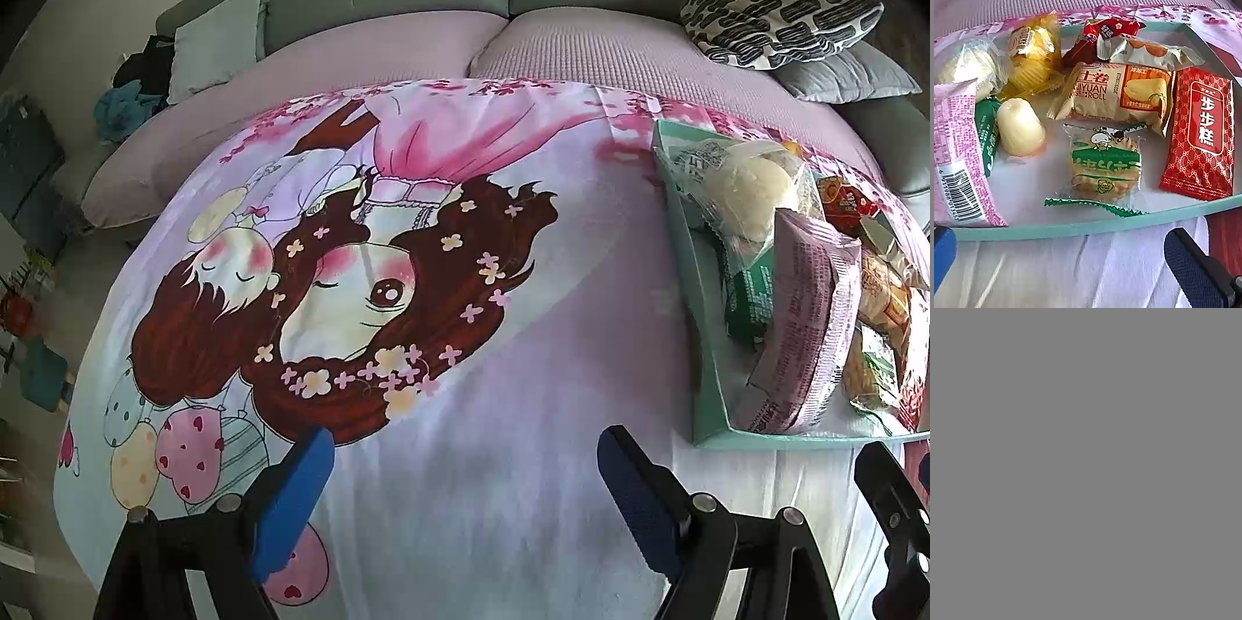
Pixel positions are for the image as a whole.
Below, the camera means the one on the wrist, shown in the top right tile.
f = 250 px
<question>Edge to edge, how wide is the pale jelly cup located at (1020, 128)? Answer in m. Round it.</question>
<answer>It's about 0.03 meters across.</answer>
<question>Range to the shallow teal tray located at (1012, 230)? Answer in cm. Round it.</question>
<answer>15 centimeters or so.</answer>
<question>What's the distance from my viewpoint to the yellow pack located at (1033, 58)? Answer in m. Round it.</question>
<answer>0.21 meters or so.</answer>
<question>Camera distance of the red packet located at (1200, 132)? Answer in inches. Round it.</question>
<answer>The depth is 6 inches.</answer>
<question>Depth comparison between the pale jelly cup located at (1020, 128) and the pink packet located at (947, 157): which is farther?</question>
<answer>The pale jelly cup, it's more distant.</answer>
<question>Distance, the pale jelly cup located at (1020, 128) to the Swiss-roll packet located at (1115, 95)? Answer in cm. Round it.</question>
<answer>About 7 centimeters apart.</answer>
